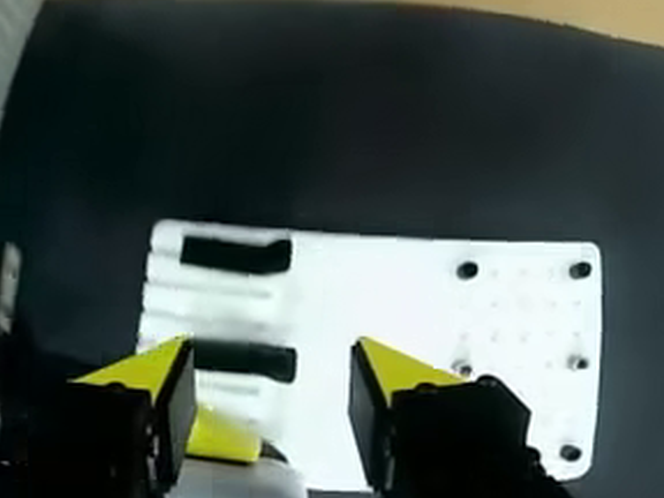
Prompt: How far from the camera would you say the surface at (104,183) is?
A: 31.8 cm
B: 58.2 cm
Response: A

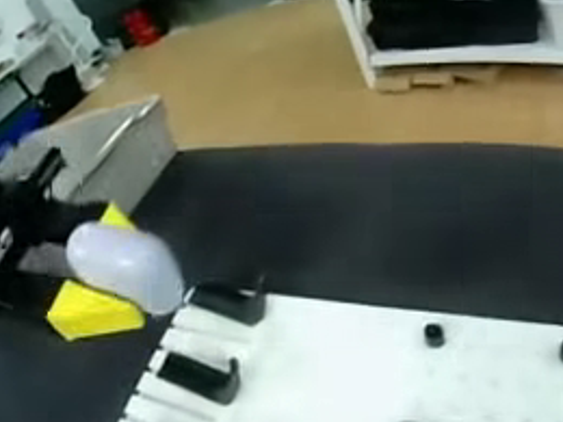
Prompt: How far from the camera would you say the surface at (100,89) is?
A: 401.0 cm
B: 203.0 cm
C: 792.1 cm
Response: A

